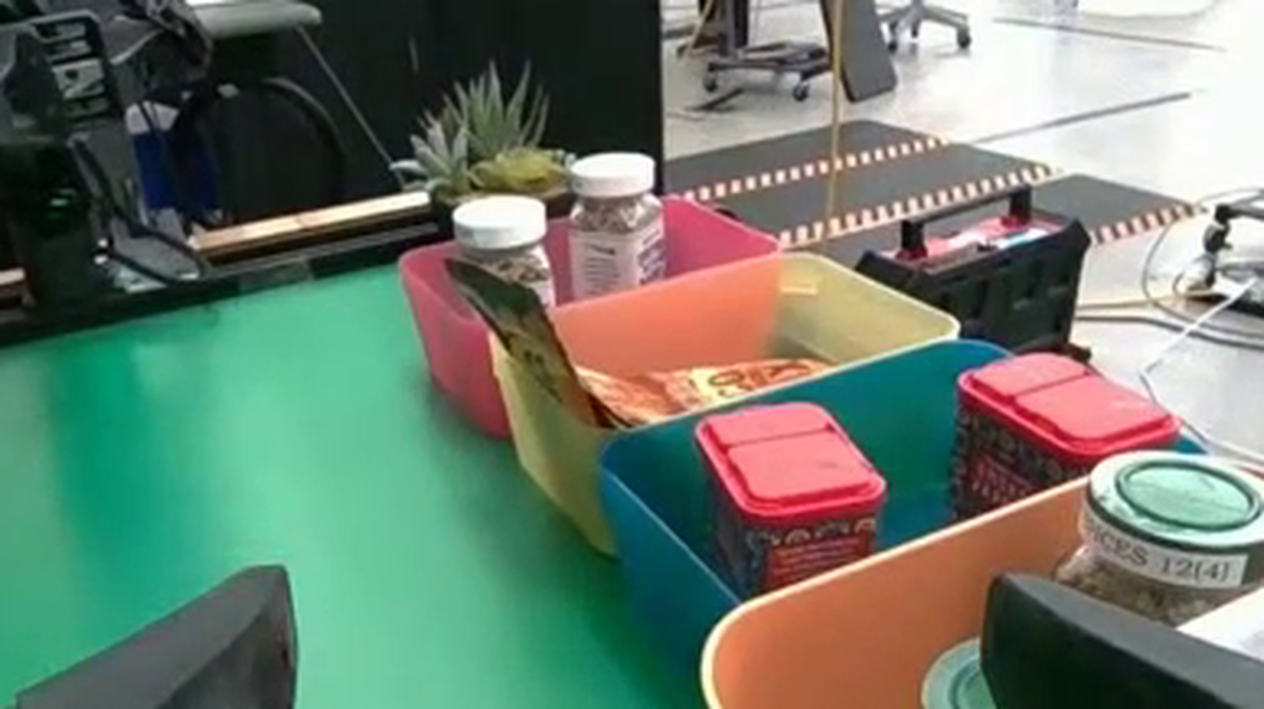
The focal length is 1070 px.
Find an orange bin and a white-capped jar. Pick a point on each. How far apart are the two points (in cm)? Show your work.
Orange bin: pixel (821, 655), depth: about 29.3 cm
White-capped jar: pixel (618, 217), depth: about 56.7 cm
Gap across the image: about 18.0 cm
Depth gap = 56.7 - 29.3 = 27.4 cm
Straight-line distance = sqrt(gap across the image^2 + depth gap^2) = sqrt(18.0^2 + 27.4^2) = 32.8 cm
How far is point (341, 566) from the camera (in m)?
0.455
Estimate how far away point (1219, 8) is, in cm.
510.2
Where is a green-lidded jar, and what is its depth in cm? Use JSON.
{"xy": [1183, 521], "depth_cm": 24.8}
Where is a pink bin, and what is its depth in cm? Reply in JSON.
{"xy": [452, 364], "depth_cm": 56.2}
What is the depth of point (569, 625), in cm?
40.8
